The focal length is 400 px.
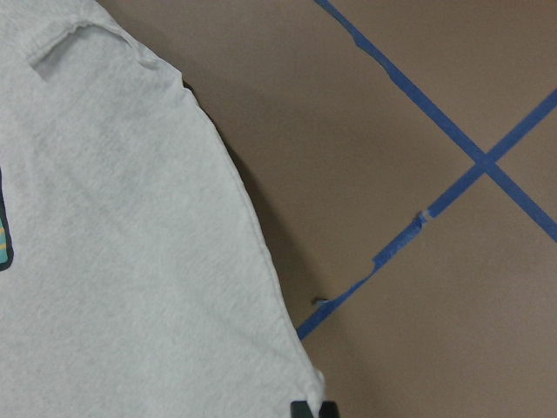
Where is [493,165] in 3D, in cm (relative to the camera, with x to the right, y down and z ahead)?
(17.0, -3.4, 31.9)

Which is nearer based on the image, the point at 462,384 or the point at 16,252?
the point at 462,384

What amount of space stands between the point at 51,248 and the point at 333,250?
0.883 feet

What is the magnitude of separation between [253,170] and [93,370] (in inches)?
9.44

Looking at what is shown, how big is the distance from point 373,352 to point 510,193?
169mm

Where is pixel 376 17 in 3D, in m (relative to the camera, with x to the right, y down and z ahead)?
(0.080, -0.157, 0.332)

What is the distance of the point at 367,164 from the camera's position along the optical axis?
336 mm

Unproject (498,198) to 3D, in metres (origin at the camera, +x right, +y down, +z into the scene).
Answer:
(0.174, -0.007, 0.320)

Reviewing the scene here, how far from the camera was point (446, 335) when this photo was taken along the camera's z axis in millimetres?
329

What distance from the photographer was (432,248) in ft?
1.08

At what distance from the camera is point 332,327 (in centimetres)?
34.4

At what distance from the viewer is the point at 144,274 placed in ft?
1.20

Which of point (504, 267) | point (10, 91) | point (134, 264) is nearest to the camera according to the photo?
point (504, 267)

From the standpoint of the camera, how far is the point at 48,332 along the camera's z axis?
38.7cm

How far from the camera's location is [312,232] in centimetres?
34.5

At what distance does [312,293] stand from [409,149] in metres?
0.15

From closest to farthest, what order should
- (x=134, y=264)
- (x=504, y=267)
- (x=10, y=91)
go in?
(x=504, y=267) → (x=134, y=264) → (x=10, y=91)

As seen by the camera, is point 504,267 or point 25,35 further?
point 25,35

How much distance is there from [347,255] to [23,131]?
33.1 cm

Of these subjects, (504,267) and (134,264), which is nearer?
(504,267)

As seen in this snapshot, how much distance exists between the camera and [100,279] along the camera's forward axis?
1.231 feet

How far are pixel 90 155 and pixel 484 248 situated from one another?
1.159ft

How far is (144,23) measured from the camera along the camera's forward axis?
1.207 feet
